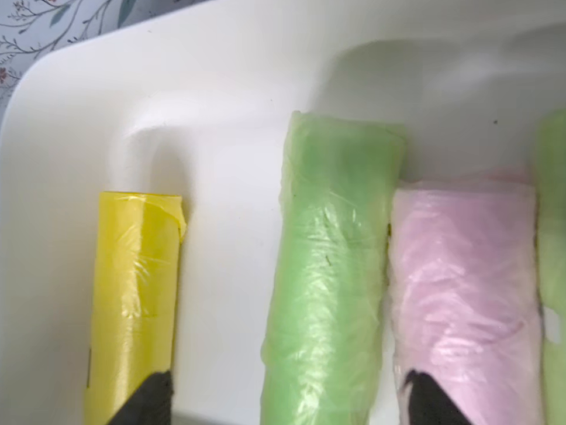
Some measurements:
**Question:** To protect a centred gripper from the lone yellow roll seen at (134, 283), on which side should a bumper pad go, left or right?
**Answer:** Left.

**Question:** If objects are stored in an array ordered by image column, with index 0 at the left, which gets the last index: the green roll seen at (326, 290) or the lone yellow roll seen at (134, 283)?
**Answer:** The green roll.

